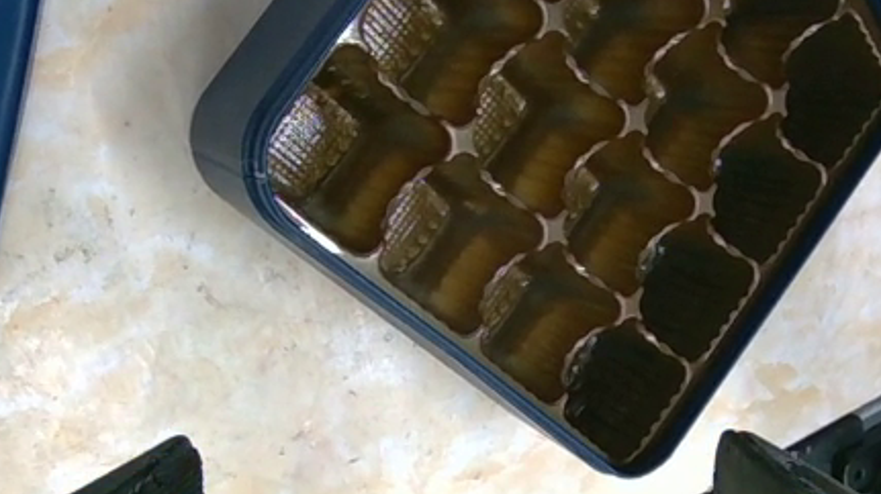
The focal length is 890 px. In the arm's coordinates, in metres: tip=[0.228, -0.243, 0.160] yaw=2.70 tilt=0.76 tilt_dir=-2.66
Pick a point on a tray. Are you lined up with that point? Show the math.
Tray: pixel (554, 101)
Going straight down, the gripper lands at: (219, 286)
Gap right in the picture: about 0.093 m
Gap up in the picture: about 0.055 m
Picture right, in the arm's axes = (cos(yaw), sin(yaw)) = (cos(2.70), sin(2.70)) = (-0.904, 0.427)
Picture up, in the arm's axes = (-sin(yaw), cos(yaw)) = (-0.427, -0.904)
Move = gap right * picture right + gap up * picture up = 0.093 * (-0.904, 0.427) + 0.055 * (-0.427, -0.904) = (-0.108, -0.010) m
New position = tip + move = (0.228, -0.243) + (-0.108, -0.010) = (0.120, -0.253) m
Distance to move = sqrt((-0.108)^2 + (-0.010)^2) = 0.108 m
Lined up (within 0.02 m)? 0.108 >= 0.02, so no
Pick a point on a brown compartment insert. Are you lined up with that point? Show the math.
Brown compartment insert: pixel (458, 229)
Going straight down, the gripper lands at: (219, 286)
Gap right in the picture: about 0.071 m
Gap up in the picture: about 0.015 m
Picture right, in the arm's axes = (cos(yaw), sin(yaw)) = (cos(2.70), sin(2.70)) = (-0.904, 0.427)
Picture up, in the arm's axes = (-sin(yaw), cos(yaw)) = (-0.427, -0.904)
Move = gap right * picture right + gap up * picture up = 0.071 * (-0.904, 0.427) + 0.015 * (-0.427, -0.904) = (-0.071, 0.017) m
New position = tip + move = (0.228, -0.243) + (-0.071, 0.017) = (0.157, -0.226) m
Distance to move = sqrt((-0.071)^2 + 0.017^2) = 0.073 m
Lined up (within 0.02 m)? 0.073 >= 0.02, so no
